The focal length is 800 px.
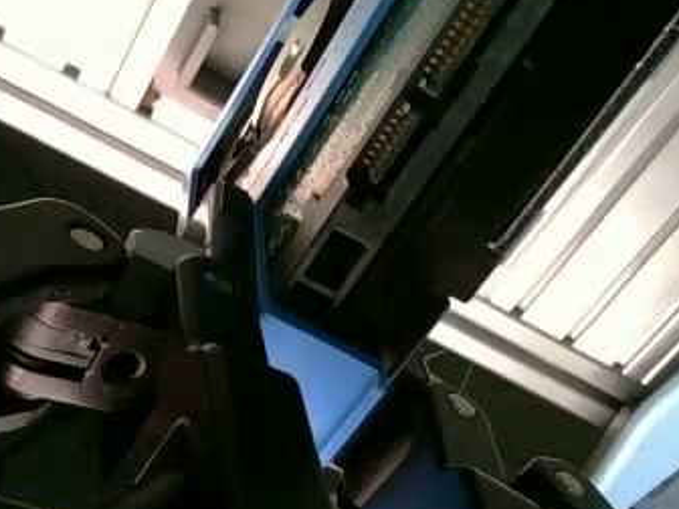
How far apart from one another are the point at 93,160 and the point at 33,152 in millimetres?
896

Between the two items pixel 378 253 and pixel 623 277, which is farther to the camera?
pixel 623 277

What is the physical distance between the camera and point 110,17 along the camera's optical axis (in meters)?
0.377

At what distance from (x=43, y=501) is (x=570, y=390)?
126.6cm

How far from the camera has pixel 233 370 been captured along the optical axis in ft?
0.311

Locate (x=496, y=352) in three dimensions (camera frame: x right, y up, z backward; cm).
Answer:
(9.1, -5.9, -48.6)

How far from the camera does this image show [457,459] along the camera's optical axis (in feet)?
0.375

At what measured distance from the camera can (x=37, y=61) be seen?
14.97 inches

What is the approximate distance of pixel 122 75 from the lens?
15.30 inches

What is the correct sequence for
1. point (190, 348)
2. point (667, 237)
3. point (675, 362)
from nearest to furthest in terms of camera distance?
point (190, 348), point (667, 237), point (675, 362)

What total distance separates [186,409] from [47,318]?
0.023m

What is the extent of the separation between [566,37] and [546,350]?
38.9 centimetres

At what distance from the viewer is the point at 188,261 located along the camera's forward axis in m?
0.116

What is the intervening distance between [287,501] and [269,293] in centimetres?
6.0

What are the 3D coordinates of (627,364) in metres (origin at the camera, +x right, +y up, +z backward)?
(0.172, -0.067, -0.503)

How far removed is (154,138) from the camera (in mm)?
404

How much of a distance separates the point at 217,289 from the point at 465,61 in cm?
5.0

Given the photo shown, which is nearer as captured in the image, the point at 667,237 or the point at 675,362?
the point at 667,237

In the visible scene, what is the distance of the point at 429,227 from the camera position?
13.2 centimetres

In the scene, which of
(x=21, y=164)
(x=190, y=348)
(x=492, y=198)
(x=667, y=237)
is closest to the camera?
(x=190, y=348)

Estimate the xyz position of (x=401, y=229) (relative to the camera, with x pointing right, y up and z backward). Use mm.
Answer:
(10, 4, -132)

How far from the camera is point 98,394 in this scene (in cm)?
10.5

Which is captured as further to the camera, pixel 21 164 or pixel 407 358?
pixel 21 164
